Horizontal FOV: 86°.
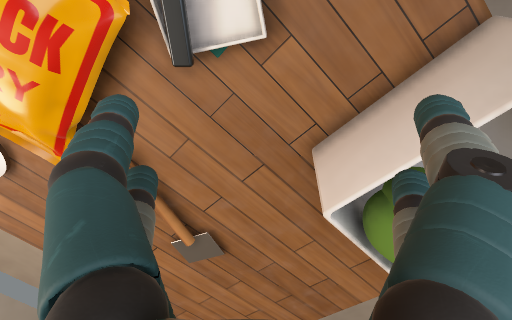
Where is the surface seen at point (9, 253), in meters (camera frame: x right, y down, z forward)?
(-1.769, 0.671, 1.977)

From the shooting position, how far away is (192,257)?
0.66 m

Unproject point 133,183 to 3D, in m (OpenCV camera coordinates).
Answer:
(-0.056, 0.011, 0.126)

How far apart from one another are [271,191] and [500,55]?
0.38 metres

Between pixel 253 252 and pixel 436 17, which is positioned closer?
pixel 436 17

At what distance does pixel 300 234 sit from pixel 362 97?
1.050ft

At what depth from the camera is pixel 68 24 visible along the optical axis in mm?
347

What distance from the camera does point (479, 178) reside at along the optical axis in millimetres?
63

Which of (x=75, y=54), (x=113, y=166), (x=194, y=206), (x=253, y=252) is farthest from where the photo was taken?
(x=253, y=252)

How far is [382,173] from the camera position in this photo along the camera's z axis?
313mm

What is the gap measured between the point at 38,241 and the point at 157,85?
0.56 m

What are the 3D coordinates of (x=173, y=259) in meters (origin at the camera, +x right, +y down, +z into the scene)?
(-0.205, 0.247, 0.684)

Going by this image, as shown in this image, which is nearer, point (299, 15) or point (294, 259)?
point (299, 15)

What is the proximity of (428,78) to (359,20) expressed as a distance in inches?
4.66

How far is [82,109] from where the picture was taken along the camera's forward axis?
434 mm

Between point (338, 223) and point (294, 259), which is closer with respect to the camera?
point (338, 223)

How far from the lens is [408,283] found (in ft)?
0.15

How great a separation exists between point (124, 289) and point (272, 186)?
1.613 ft

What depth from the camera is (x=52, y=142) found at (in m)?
0.46

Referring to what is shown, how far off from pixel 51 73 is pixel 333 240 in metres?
0.58

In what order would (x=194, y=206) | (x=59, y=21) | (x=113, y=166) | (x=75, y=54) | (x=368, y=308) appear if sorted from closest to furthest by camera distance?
(x=113, y=166), (x=59, y=21), (x=75, y=54), (x=194, y=206), (x=368, y=308)

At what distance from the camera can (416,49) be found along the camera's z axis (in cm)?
37.9

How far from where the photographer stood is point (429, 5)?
0.35m
